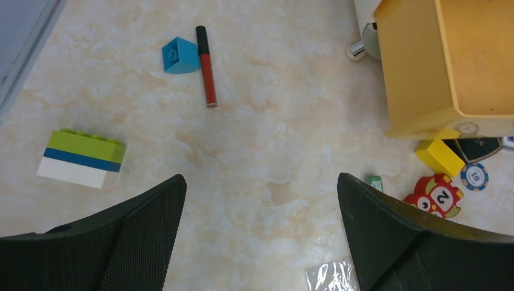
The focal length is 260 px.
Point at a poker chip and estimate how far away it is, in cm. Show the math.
Location: (473, 174)
Edges: (474, 162), (474, 190)
Apparent span = 190 − 162 = 28 px
True span ≈ 3.8 cm
Depth = focal length × true span / apparent span = 260 × 3.8 / 28 = 35.3 cm
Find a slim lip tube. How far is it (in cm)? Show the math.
Location: (204, 56)
Edges: (199, 26), (212, 107)
Apparent span = √((212 − 199)² + (107 − 26)²) = 82 px
True span ≈ 10.5 cm
Depth = focal length × true span / apparent span = 260 × 10.5 / 82 = 33.3 cm
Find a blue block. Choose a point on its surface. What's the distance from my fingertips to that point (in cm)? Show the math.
Where the fingertips would meet: pixel (261, 179), depth ≈ 14.9 cm
Blue block: pixel (180, 60), depth ≈ 29.7 cm
Ahead = object depth − fingertip depth = 29.7 − 14.9 = 14.8 cm
Right of the fingertips ≈ -9.2 cm
Down from the fingertips ≈ -11.6 cm
Straight-line distance = √(ahead² + right² + down²) = √(14.8² + (-9.2)² + (-11.6)²) = 20.9 cm
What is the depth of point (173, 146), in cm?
31.0
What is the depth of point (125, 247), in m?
0.083
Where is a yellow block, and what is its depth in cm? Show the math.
Location: (436, 154)
Edges: (429, 167), (449, 148)
Apparent span = √((449 − 429)² + (167 − 148)²) = 28 px
True span ≈ 3.4 cm
Depth = focal length × true span / apparent span = 260 × 3.4 / 28 = 31.6 cm
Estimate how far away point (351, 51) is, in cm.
34.8
